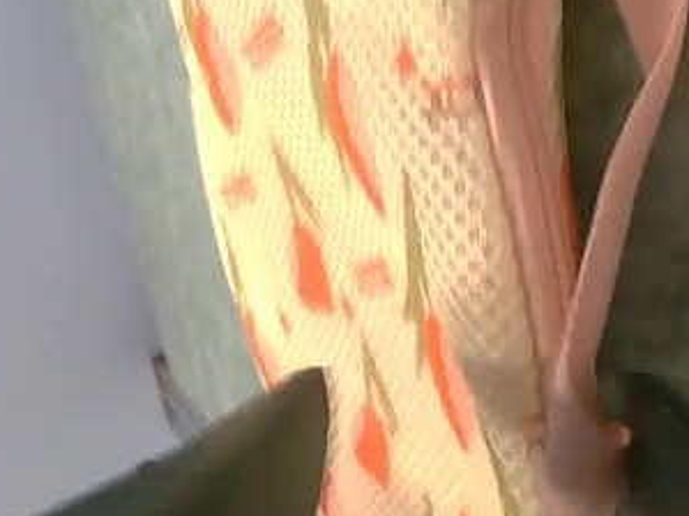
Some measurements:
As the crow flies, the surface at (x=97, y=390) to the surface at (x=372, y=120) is 70.9 cm.
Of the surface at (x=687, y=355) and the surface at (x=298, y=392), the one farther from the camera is the surface at (x=687, y=355).
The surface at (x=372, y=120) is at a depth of 17.3 cm.
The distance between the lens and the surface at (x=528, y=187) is 14.5 cm.
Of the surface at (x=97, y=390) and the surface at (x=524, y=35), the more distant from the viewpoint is the surface at (x=97, y=390).
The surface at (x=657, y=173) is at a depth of 15.9 cm.
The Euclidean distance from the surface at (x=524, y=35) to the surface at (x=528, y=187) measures 2.4 cm.
